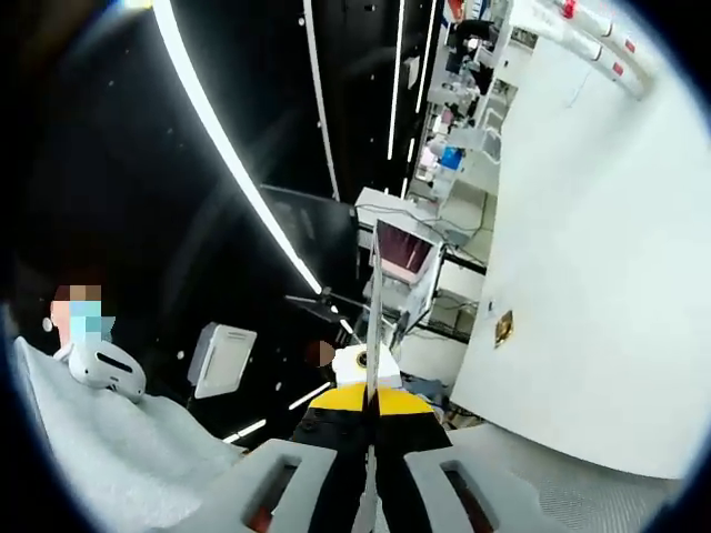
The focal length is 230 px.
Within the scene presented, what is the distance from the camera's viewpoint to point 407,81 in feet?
13.53

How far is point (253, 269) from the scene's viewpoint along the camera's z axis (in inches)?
111.88

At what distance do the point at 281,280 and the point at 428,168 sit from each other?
431.1cm

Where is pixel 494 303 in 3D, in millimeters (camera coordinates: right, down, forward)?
(274, 56, 464)

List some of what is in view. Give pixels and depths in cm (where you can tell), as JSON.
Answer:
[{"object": "person", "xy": [122, 450]}, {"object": "white partition", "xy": [589, 255]}, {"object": "monitor", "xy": [406, 250], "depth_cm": 87.1}]

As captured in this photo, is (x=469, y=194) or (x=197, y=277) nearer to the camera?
(x=197, y=277)

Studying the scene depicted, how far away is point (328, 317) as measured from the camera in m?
1.45

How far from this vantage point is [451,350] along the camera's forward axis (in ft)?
5.56

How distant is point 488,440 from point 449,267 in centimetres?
183.9

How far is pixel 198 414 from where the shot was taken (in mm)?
2250

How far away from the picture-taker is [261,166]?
2262 millimetres

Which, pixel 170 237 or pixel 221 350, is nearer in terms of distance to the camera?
pixel 170 237

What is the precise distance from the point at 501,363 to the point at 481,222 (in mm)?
3485

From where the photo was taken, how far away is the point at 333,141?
10.457 ft

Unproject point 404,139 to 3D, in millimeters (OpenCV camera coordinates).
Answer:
(878, -3549, 5192)

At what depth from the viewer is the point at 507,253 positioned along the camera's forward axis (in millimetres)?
484

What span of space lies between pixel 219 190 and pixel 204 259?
0.74m

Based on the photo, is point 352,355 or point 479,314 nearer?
point 352,355
